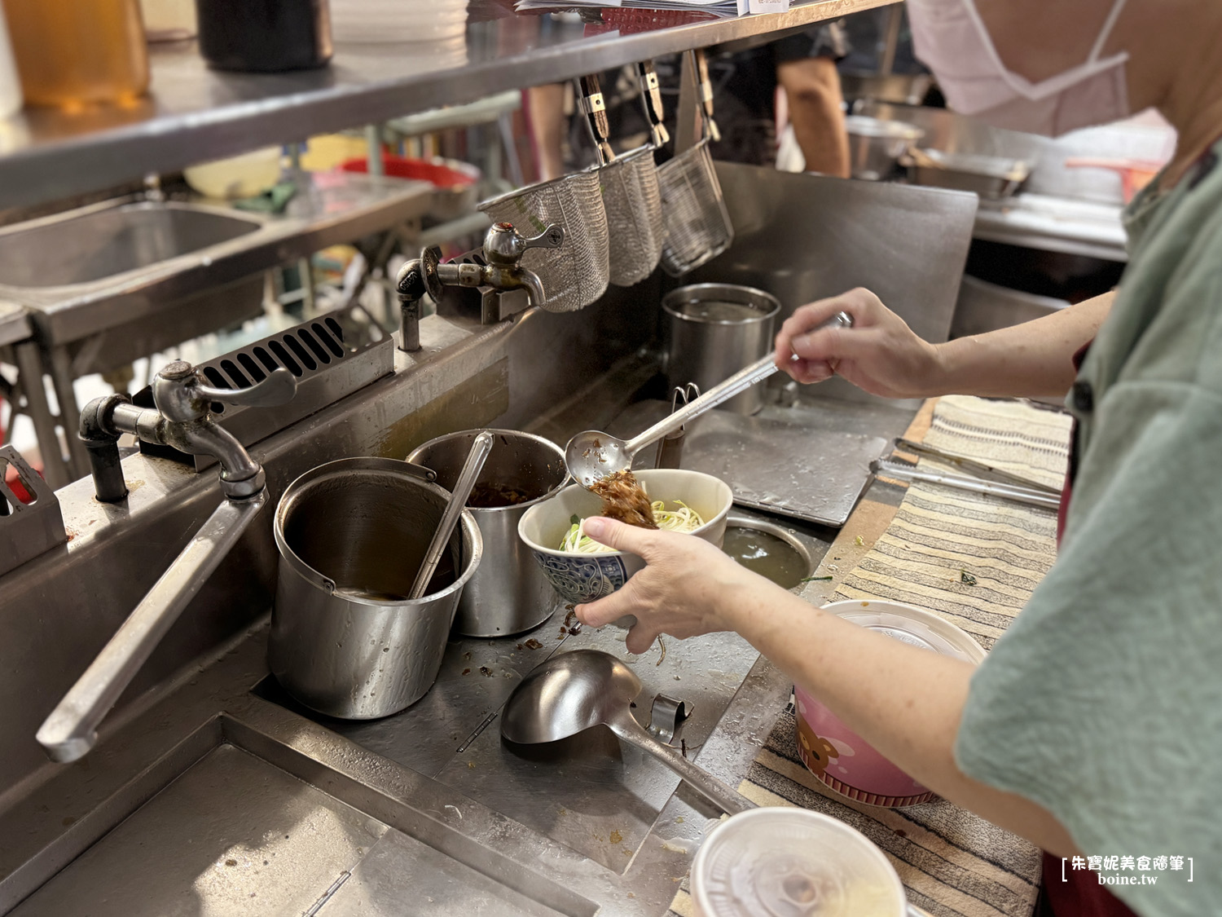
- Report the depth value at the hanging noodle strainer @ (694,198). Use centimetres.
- 135.7 cm
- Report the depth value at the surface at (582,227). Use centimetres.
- 113.8 cm
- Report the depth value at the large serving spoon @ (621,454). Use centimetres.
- 104.7 cm
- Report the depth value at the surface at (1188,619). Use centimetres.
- 57.7 cm
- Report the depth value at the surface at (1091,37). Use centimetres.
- 63.5 cm
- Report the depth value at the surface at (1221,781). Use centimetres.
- 57.9 cm
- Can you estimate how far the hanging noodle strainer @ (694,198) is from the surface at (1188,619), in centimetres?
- 87.8 cm
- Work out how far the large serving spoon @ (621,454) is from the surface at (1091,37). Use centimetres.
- 52.2 cm
